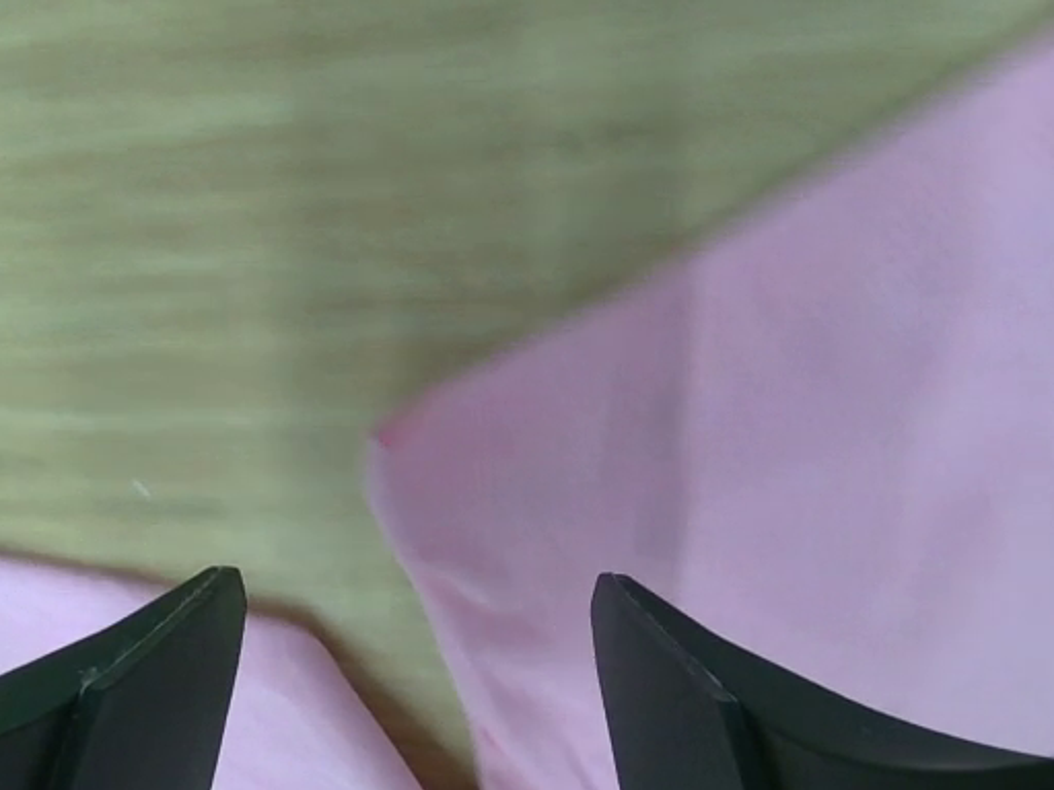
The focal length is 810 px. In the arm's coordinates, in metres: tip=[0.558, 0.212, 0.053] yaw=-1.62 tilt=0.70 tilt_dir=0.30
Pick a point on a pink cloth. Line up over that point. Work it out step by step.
Pink cloth: pixel (816, 433)
Where the gripper would land: (450, 547)
Offset right in the picture ≈ 0.071 m
Offset up in the picture ≈ 0.029 m
Picture right, in the arm's axes = (cos(yaw), sin(yaw)) = (cos(-1.62), sin(-1.62)) = (-0.049, -0.999)
Picture up, in the arm's axes = (-sin(yaw), cos(yaw)) = (0.999, -0.049)
Move = offset right * picture right + offset up * picture up = 0.071 * (-0.049, -0.999) + 0.029 * (0.999, -0.049) = (0.025, -0.072) m
Goal = tip + move = (0.558, 0.212) + (0.025, -0.072) = (0.583, 0.140) m
Distance to move = sqrt(0.025^2 + (-0.072)^2) = 0.076 m
Already lined up (within 0.02 m)? 0.076 >= 0.02, so no
